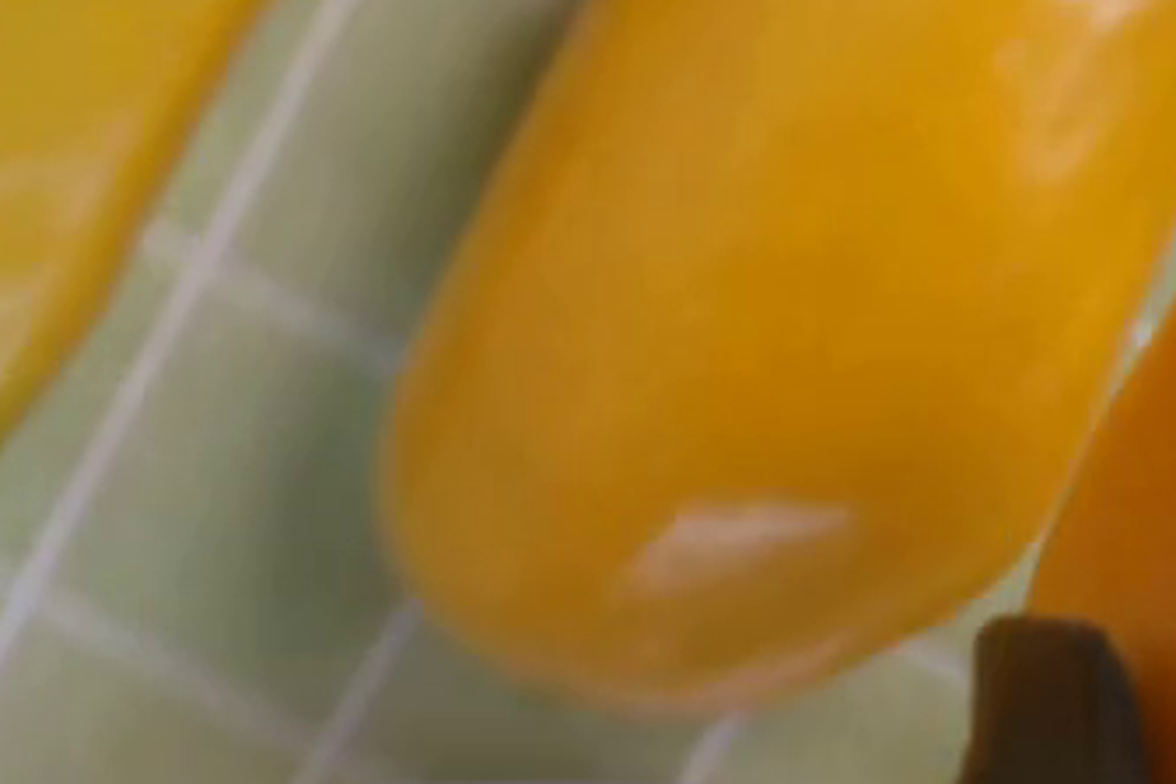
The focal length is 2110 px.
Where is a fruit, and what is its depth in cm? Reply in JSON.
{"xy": [757, 369], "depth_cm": 20.5}
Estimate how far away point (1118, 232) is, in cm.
20.8
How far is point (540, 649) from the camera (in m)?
0.223
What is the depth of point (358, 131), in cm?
25.2
